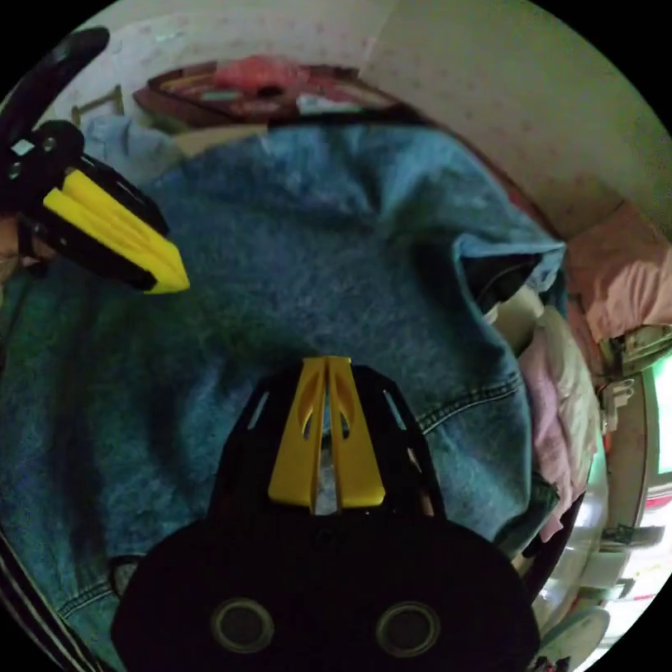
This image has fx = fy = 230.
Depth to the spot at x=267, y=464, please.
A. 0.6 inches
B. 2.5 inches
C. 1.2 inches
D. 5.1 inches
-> B. 2.5 inches
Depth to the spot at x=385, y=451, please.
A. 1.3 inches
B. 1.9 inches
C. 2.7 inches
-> C. 2.7 inches
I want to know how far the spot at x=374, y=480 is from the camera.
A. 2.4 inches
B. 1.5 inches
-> A. 2.4 inches
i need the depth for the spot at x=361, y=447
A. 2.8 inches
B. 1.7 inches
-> A. 2.8 inches
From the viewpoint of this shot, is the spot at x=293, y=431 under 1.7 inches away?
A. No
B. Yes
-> A. No
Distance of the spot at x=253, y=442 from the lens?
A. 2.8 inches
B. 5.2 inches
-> A. 2.8 inches
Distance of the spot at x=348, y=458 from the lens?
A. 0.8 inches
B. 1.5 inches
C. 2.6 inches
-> C. 2.6 inches
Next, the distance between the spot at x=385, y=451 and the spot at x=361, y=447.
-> 0.3 inches
